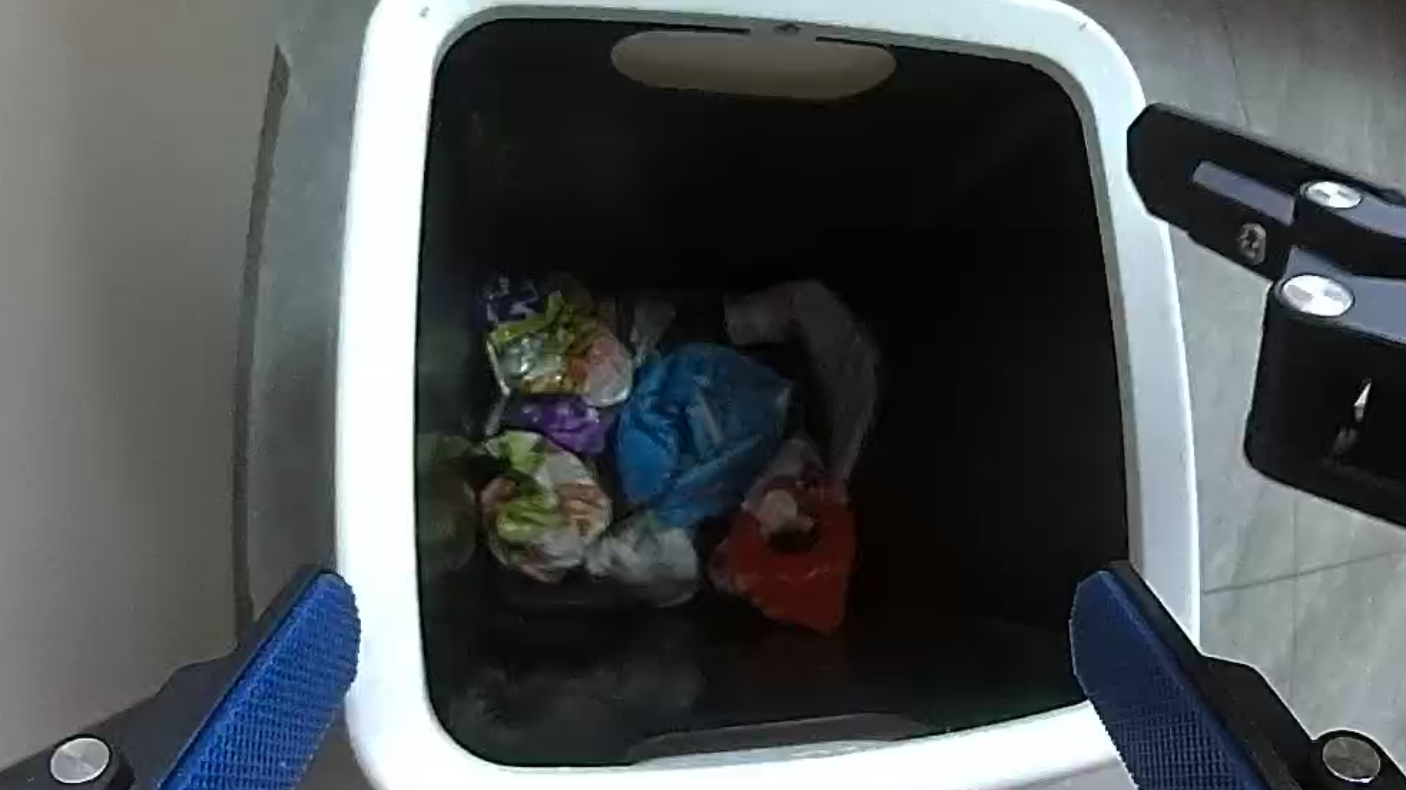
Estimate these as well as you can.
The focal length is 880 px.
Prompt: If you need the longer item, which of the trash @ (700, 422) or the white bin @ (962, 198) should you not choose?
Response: the trash

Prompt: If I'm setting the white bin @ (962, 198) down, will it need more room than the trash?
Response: yes

